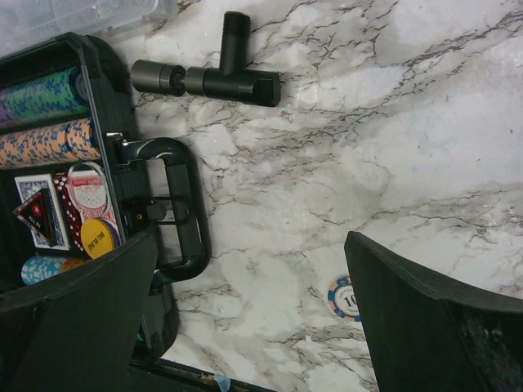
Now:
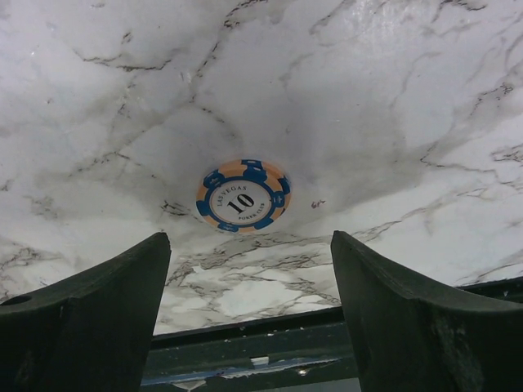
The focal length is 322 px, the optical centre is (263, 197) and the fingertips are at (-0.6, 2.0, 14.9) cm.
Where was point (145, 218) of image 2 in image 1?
[296, 291]
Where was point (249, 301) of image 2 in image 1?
[330, 384]
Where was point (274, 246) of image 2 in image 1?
[361, 341]
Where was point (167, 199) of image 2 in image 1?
[312, 285]
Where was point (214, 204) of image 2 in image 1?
[337, 295]
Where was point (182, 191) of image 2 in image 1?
[322, 283]
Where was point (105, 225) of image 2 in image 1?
[274, 287]
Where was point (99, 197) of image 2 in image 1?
[280, 270]
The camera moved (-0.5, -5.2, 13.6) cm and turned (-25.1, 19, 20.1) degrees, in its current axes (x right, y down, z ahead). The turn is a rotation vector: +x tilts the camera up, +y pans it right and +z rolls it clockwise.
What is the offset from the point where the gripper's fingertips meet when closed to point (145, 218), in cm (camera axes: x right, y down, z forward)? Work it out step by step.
Same point in image 1: (296, 291)
Lens distortion: small
Without the rotation = (296, 291) rotated by (25.1, -19, -20.1) degrees = (194, 151)
Shift in y = 151 - 218 = -67 px
Pixels from centre = 151 - 197 = -46 px
Depth = (focal length × move down - pixels from centre × move ahead) / shift = (322 × (-5.2) - (-46) × 13.6) / (-67) = (-1674.4 - (-625.6)) / (-67) = -1048.8 / (-67) = 15.7 cm
Right of the camera = (x - centre x) × depth / focal length = (145 - 263) × 15.7 / 322 = -5.8 cm
Down from the camera = (y - centre y) × depth / focal length = (218 - 197) × 15.7 / 322 = 1.0 cm
From the fingertips = (right, down, depth) - fingertips = (-5.8, 1.0, 15.7) - (-0.6, 2.0, 14.9) = (-5.2, -1.0, 0.8) cm
Between the fingers? no
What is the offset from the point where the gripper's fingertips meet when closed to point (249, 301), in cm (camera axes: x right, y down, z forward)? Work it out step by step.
Same point in image 1: (330, 384)
Lens distortion: small
Without the rotation = (330, 384) rotated by (25.1, -19, -20.1) degrees = (249, 213)
Shift in y = 213 - 301 = -88 px
Pixels from centre = 213 - 197 = 16 px
Depth = (focal length × move down - pixels from centre × move ahead) / shift = (322 × (-5.2) - 16 × 13.6) / (-88) = (-1674.4 - 217.6) / (-88) = -1892 / (-88) = 21.5 cm
Right of the camera = (x - centre x) × depth / focal length = (249 - 263) × 21.5 / 322 = -0.9 cm
Down from the camera = (y - centre y) × depth / focal length = (301 - 197) × 21.5 / 322 = 6.9 cm
From the fingertips = (right, down, depth) - fingertips = (-0.9, 6.9, 21.5) - (-0.6, 2.0, 14.9) = (-0.3, 4.9, 6.6) cm
Between the fingers? no
